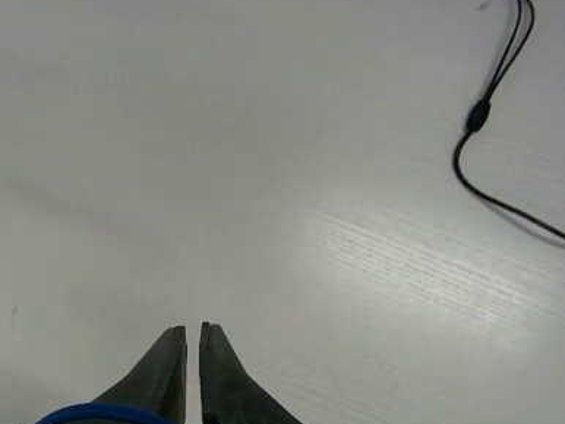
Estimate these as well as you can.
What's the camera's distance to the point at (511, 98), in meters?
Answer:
Estimated at 0.409 m.
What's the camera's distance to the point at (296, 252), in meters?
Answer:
Estimated at 0.379 m.
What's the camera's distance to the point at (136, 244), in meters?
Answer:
Estimated at 0.377 m.
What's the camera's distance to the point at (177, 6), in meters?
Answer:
Estimated at 0.421 m.
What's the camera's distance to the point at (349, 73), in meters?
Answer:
Estimated at 0.411 m.
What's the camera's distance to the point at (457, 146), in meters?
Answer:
Estimated at 0.398 m.
